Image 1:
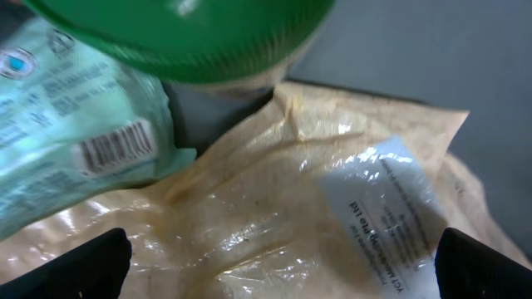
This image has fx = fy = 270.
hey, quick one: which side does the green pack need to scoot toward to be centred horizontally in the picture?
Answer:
Right
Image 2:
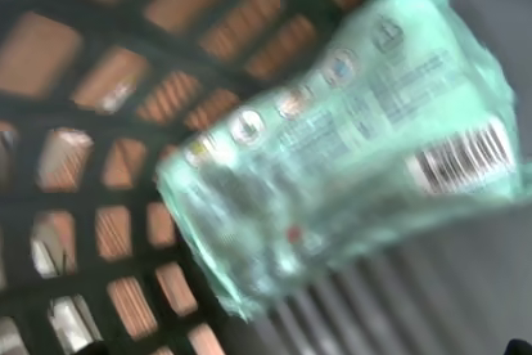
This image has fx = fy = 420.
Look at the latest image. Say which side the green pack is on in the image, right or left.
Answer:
Right
